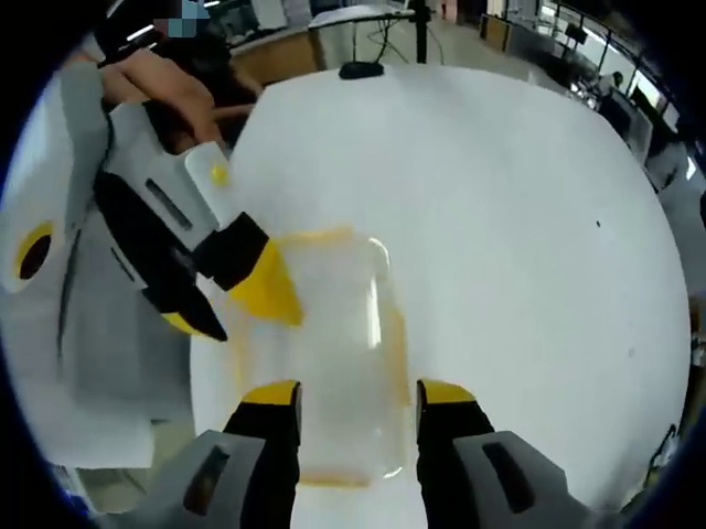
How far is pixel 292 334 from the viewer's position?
0.21 meters

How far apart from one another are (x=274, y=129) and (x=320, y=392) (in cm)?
40.7

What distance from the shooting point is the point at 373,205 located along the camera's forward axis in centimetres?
25.4

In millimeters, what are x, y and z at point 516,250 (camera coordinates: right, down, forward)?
(179, -22, 216)

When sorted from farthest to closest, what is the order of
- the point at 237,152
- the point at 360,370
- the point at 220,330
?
1. the point at 237,152
2. the point at 360,370
3. the point at 220,330

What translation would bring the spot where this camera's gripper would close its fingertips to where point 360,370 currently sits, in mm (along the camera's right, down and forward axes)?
(-8, 35, 69)

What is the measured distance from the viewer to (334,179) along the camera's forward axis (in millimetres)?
275

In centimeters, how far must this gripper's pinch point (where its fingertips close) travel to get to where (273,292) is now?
7.4

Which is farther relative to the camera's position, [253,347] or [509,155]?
[509,155]

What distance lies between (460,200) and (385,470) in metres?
0.30

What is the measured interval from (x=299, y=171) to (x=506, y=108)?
43.2 cm

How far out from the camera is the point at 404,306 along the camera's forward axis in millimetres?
212

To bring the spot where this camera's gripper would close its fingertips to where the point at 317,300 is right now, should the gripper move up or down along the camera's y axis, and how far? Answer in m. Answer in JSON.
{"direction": "up", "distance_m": 0.026}

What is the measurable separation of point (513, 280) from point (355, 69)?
0.51 m

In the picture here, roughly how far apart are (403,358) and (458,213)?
0.547ft

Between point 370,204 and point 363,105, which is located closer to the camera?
point 370,204

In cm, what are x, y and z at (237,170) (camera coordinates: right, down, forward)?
(-18.9, -16.0, 31.2)

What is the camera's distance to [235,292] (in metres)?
0.08

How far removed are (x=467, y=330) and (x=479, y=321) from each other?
0.01m

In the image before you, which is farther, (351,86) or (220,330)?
(351,86)

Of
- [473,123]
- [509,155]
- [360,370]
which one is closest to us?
[360,370]

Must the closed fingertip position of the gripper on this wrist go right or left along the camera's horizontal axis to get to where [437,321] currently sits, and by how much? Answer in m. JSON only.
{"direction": "right", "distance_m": 0.063}

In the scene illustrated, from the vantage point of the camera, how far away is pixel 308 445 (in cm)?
17.4

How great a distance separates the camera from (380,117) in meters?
0.32

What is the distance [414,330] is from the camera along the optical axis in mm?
203

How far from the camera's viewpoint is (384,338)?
0.20m

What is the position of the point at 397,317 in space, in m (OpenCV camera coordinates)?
(0.038, 0.044, 0.209)
